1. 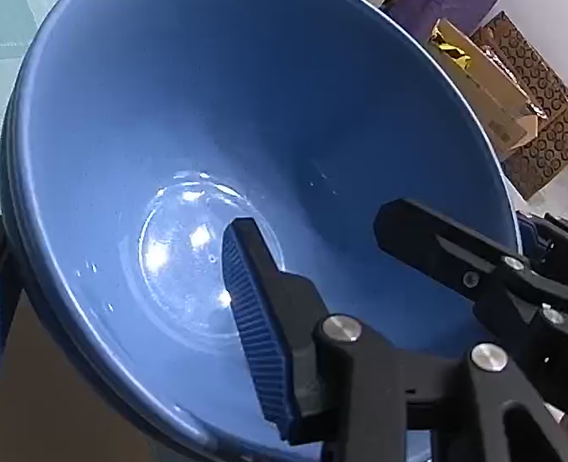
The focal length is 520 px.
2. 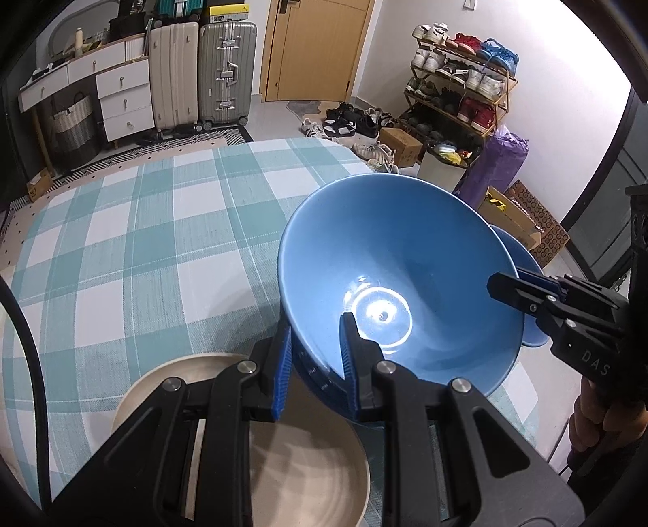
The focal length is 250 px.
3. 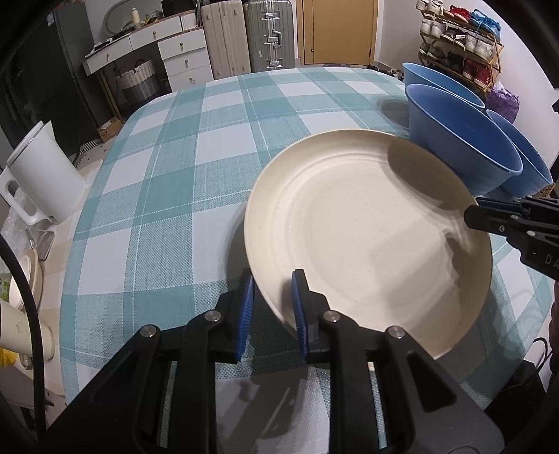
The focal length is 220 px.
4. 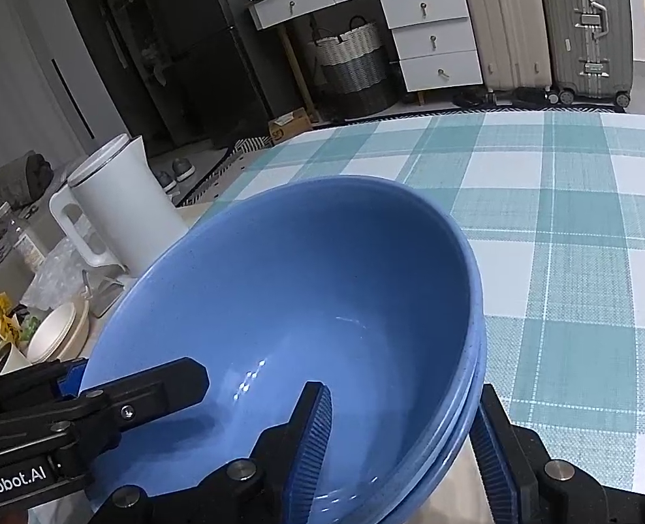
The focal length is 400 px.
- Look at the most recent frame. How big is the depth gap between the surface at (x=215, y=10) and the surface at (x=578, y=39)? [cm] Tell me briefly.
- By about 62.2 cm.
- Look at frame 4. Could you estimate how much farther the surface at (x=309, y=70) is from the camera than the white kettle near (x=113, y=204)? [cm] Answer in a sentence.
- The surface at (x=309, y=70) is farther by 159.1 cm.
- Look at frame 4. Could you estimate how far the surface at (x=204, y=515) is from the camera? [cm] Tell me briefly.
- About 6.3 cm.
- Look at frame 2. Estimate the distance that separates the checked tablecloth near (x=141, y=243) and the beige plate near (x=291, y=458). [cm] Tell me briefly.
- ~34.8 cm
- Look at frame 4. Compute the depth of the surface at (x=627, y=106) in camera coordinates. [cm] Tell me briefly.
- About 132.8 cm.
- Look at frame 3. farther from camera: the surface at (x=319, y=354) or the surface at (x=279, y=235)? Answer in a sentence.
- It's the surface at (x=279, y=235).
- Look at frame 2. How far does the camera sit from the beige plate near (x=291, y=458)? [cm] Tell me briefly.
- Estimated at 17.3 cm.
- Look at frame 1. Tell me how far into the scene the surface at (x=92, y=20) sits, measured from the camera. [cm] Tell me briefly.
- Looks like 14.5 cm.
